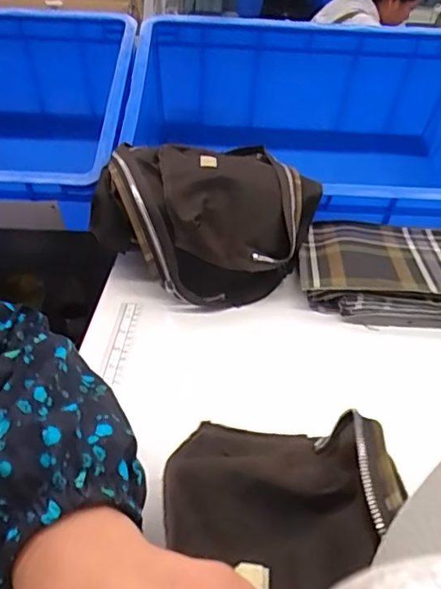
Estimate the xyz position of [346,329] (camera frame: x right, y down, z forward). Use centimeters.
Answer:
(12.4, 3.4, 53.2)

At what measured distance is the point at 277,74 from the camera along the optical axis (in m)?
0.85

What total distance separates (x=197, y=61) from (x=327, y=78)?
0.21m

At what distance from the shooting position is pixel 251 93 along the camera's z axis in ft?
2.89

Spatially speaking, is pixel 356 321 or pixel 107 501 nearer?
pixel 107 501

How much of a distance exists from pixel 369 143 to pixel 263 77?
0.781ft

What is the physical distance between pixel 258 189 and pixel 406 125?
481 millimetres

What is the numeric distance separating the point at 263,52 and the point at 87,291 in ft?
1.49

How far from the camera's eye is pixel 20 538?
0.786 feet

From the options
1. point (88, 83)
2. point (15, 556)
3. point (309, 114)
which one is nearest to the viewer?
point (15, 556)

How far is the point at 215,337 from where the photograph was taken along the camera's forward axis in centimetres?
53.5

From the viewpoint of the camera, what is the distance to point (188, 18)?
2.585ft

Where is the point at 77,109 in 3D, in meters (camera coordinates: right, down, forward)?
(-0.233, -0.300, 0.861)

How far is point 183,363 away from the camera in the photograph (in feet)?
1.77

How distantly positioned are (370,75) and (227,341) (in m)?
0.57

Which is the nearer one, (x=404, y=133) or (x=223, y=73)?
(x=223, y=73)

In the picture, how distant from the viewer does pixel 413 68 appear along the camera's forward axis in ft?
2.75

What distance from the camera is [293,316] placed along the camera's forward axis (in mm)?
541

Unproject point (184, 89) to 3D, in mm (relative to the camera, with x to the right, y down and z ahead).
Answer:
(-58, -334, 867)

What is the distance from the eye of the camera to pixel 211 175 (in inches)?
22.35

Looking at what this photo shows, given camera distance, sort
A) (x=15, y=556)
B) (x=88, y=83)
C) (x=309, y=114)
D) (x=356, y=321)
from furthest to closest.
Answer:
(x=309, y=114)
(x=88, y=83)
(x=356, y=321)
(x=15, y=556)

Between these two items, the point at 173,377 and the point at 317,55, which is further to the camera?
the point at 317,55

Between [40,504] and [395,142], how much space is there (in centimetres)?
88.6
